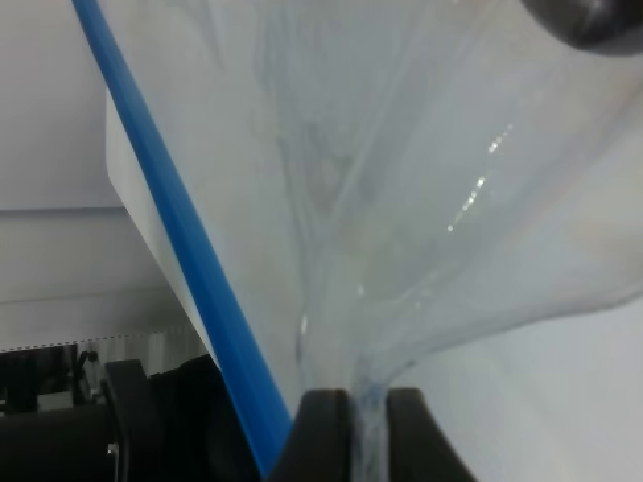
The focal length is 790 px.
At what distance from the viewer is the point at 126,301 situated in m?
1.780

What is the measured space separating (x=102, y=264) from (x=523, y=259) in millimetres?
1541

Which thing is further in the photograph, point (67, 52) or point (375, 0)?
point (67, 52)

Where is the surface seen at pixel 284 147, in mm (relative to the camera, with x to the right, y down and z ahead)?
(-19, -47, 398)

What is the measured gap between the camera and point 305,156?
0.378 m

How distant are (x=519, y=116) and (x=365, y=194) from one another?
9.2cm

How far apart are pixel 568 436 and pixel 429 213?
0.323 feet

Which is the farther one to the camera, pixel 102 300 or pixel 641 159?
pixel 102 300

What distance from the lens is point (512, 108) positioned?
0.840ft

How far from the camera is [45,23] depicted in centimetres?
82.2

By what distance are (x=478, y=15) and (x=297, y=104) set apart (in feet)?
0.437

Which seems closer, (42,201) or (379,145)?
(379,145)

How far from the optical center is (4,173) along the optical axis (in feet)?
3.050

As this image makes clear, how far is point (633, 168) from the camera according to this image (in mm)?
216

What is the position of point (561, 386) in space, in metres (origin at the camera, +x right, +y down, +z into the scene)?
(0.068, 0.041, 0.226)

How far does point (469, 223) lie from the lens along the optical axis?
270 mm

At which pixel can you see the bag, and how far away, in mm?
(441, 186), 287 mm

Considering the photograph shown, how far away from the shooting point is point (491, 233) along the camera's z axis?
0.854ft
